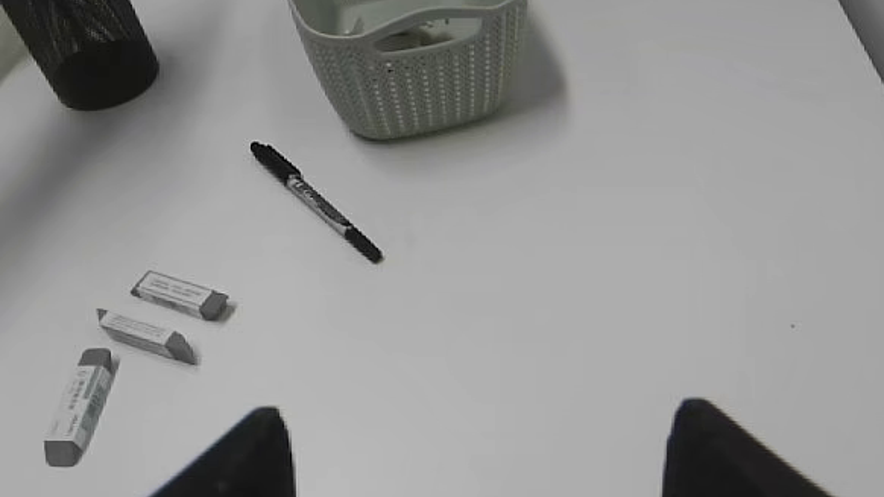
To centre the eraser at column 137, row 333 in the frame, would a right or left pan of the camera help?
left
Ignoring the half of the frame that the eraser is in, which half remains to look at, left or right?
right
